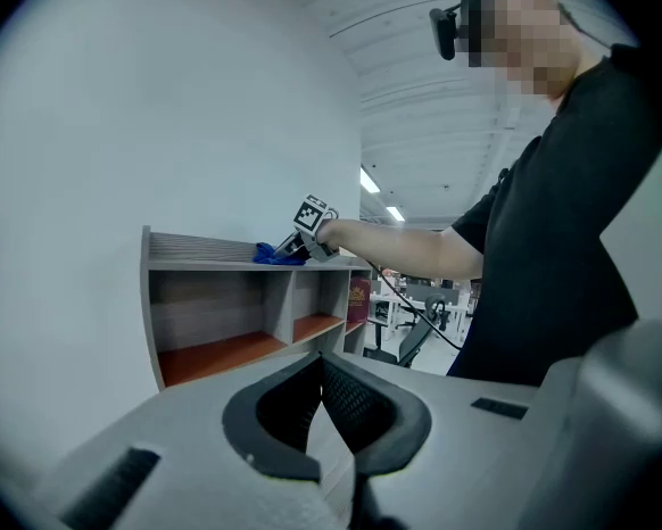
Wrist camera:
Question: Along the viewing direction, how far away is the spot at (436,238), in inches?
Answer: 14.1 in

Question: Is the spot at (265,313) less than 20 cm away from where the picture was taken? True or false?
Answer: false

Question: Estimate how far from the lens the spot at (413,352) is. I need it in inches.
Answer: 41.7 in

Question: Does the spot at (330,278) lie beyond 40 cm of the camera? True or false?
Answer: true

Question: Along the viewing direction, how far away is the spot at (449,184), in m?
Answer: 2.726 m

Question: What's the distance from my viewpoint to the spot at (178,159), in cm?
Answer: 26.9 cm

